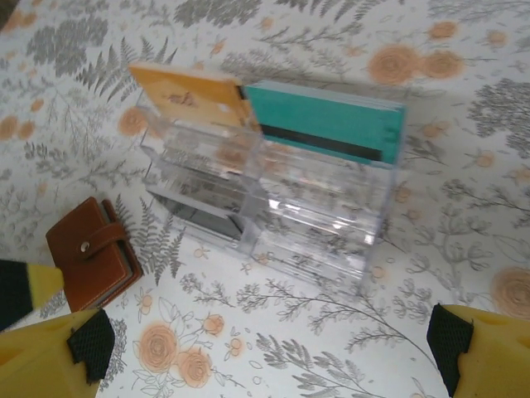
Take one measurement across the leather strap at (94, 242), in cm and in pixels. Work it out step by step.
Real size ≈ 4.8 cm
Opposite edges: (78, 250), (124, 229)
Size in pixels = sqrt((124 - 78)^2 + (250 - 229)^2) = 51 px
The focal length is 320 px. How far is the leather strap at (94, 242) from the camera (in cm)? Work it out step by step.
Distance = focal length * real size / size in pixels = 320 * 4.8 / 51 = 30.1 cm
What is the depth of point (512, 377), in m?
0.065
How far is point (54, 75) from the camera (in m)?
0.453
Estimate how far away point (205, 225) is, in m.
0.300
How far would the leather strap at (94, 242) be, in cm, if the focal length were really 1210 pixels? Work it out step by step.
Distance = focal length * real size / size in pixels = 1210 * 4.8 / 51 = 113.9 cm
